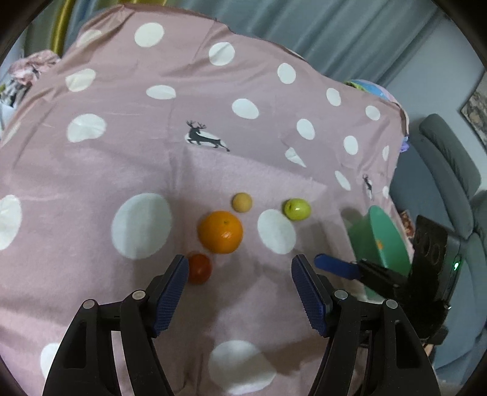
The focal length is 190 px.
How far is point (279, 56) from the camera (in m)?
0.402
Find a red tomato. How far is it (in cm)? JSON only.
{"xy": [199, 268], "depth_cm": 16.5}
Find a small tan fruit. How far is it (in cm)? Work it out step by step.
Pixel: (242, 202)
Edges: (231, 202), (252, 202)
Size in pixels = 252 - 231 = 21 px
Real size: about 2.8 cm
Distance from the camera = focal length * real size / size in pixels = 190 * 2.8 / 21 = 25.3 cm
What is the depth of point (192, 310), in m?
0.159
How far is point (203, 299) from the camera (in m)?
0.171
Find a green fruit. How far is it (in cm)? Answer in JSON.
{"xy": [297, 209], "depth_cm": 27.2}
